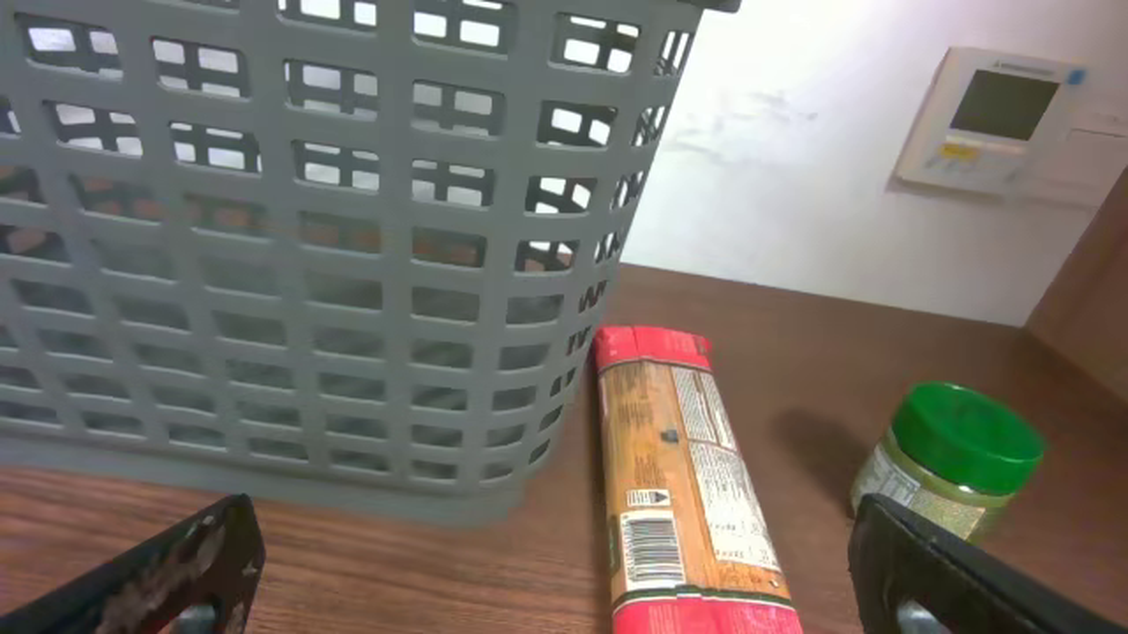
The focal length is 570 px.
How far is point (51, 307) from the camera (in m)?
0.22
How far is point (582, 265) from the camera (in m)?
0.21
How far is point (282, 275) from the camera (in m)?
0.20
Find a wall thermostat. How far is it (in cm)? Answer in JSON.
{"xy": [993, 117], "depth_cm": 53.4}
